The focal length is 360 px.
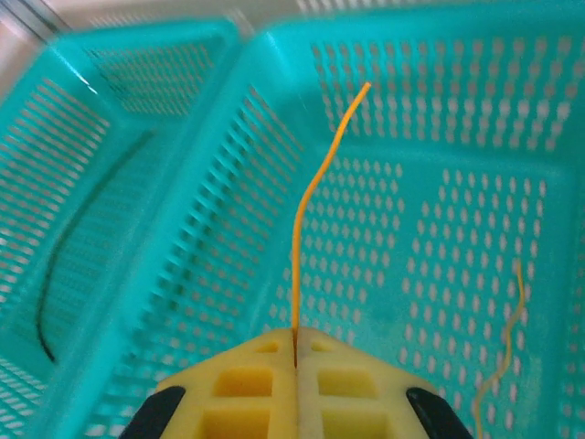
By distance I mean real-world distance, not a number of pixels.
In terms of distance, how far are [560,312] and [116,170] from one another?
1.398 ft

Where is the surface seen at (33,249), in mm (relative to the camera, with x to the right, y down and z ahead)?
(-278, 32, 385)

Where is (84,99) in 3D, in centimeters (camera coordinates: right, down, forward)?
(-23.7, -13.8, 40.9)

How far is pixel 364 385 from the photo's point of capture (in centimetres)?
7.1

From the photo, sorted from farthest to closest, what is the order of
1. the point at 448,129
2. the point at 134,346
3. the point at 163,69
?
the point at 163,69 → the point at 448,129 → the point at 134,346

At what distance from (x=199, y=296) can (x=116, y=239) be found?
172 mm

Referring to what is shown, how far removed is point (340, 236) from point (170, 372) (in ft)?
0.501

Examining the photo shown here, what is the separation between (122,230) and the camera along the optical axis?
36.7 cm

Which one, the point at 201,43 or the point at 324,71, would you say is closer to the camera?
the point at 324,71

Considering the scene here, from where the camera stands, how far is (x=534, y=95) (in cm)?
21.8

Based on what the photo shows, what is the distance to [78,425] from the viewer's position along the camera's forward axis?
0.606ft

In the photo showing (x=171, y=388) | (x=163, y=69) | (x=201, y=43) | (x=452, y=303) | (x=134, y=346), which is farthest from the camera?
(x=163, y=69)

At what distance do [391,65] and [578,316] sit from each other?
188 millimetres

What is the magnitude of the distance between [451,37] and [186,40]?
209mm

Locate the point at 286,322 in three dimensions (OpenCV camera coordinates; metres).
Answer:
(-0.003, 0.077, 0.268)

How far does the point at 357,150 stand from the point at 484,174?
0.327 ft

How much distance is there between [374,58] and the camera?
0.243 meters

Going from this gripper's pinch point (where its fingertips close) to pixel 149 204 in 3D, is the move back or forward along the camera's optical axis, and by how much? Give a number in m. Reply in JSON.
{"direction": "forward", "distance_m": 0.129}

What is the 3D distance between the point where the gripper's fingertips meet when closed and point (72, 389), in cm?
15.7

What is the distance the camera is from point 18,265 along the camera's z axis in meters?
0.376

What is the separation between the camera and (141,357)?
0.211 meters

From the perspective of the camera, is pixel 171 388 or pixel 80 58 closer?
pixel 171 388

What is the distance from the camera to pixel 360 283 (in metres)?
0.260

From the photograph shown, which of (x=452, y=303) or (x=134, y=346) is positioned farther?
(x=452, y=303)

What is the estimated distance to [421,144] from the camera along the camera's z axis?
28.1 centimetres

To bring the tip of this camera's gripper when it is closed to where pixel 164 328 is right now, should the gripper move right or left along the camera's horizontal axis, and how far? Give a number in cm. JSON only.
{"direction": "left", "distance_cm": 7.9}

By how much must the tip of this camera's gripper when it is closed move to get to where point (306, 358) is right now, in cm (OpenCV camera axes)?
(0.2, -0.5, -2.0)
